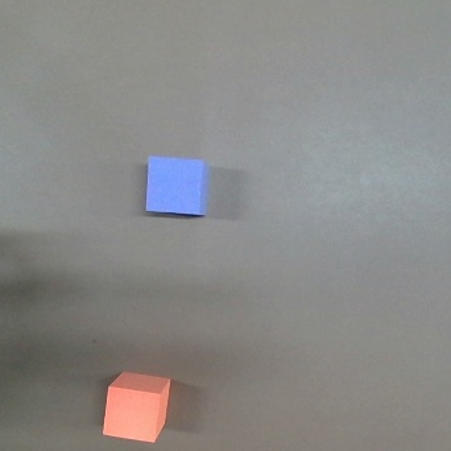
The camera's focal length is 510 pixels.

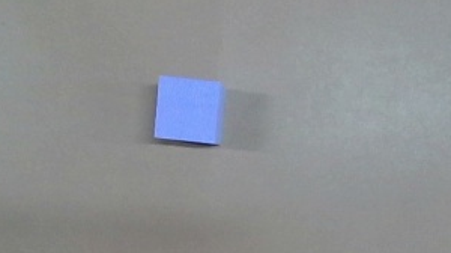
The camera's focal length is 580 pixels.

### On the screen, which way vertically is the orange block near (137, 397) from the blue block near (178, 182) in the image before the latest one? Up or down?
Down.

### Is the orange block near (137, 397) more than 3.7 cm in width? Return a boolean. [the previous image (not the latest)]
True

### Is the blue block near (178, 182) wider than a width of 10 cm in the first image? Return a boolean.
False

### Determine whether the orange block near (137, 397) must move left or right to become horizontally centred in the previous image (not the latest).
Right.

